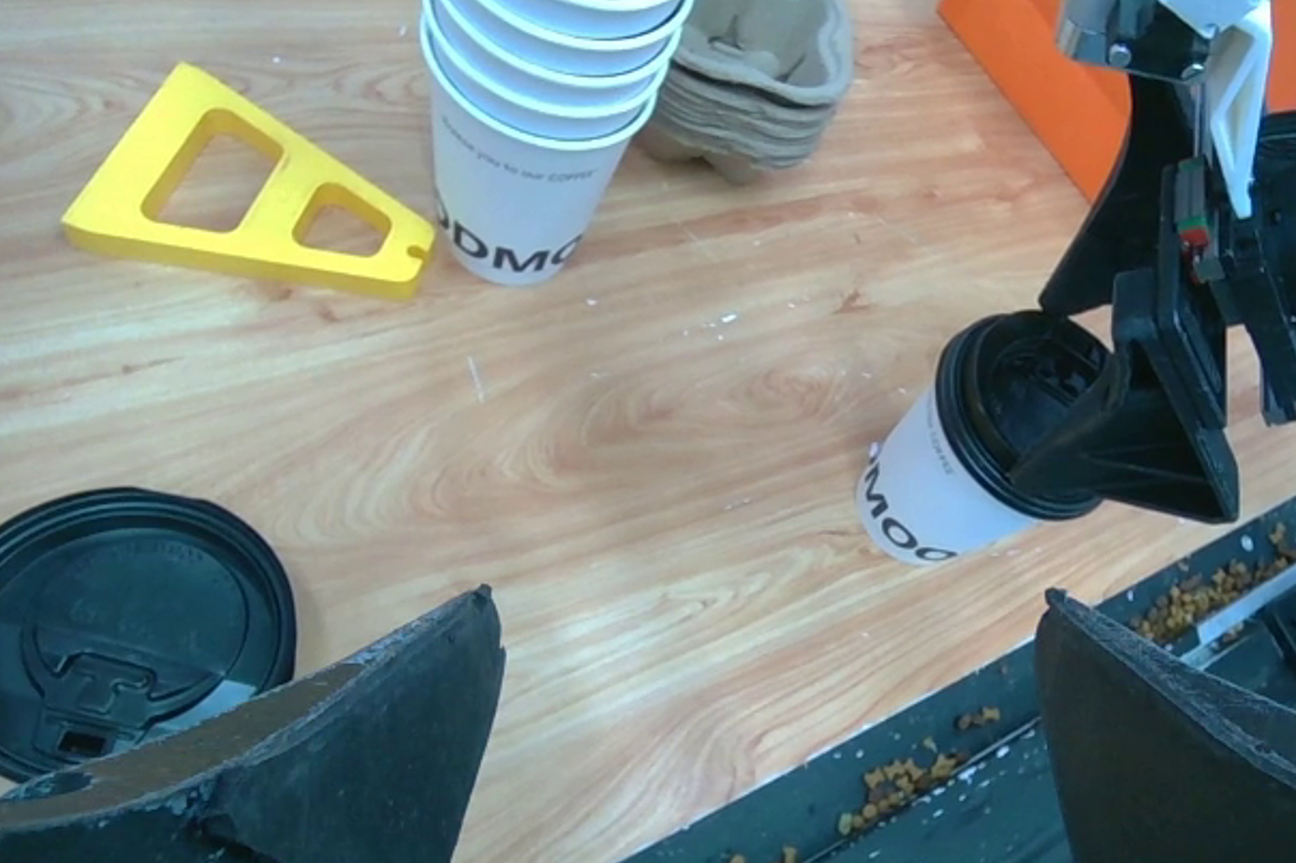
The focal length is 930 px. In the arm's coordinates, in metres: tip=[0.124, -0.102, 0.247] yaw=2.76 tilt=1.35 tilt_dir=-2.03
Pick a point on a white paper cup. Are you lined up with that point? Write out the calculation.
White paper cup: at (932, 516)
Where the gripper would land if lowered vertically: (544, 801)
Error right in the picture ≈ 0.144 m
Error up in the picture ≈ 0.120 m
Picture right, in the arm's axes = (cos(yaw), sin(yaw)) = (cos(2.76), sin(2.76)) = (-0.928, 0.372)
Picture up, in the arm's axes = (-sin(yaw), cos(yaw)) = (-0.372, -0.928)
Move = error right × picture right + error up × picture up = 0.144 × (-0.928, 0.372) + 0.120 × (-0.372, -0.928) = (-0.178, -0.058) m
Goal = tip + move = (0.124, -0.102) + (-0.178, -0.058) = (-0.054, -0.160) m
Length of the move = √((-0.178)² + (-0.058)²) = 0.187 m
Lined up (within 0.02 m)? 0.187 ≥ 0.02, so no
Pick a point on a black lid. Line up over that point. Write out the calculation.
Black lid: at (106, 625)
Where the gripper would land if lowered vertically: (544, 801)
Error right in the picture ≈ -0.145 m
Error up in the picture ≈ 0.036 m
Picture right, in the arm's axes = (cos(yaw), sin(yaw)) = (cos(2.76), sin(2.76)) = (-0.928, 0.372)
Picture up, in the arm's axes = (-sin(yaw), cos(yaw)) = (-0.372, -0.928)
Move = error right × picture right + error up × picture up = -0.145 × (-0.928, 0.372) + 0.036 × (-0.372, -0.928) = (0.121, -0.087) m
Goal = tip + move = (0.124, -0.102) + (0.121, -0.087) = (0.245, -0.189) m
Length of the move = √(0.121² + (-0.087)²) = 0.149 m
Already lined up (within 0.02 m)? 0.149 ≥ 0.02, so no
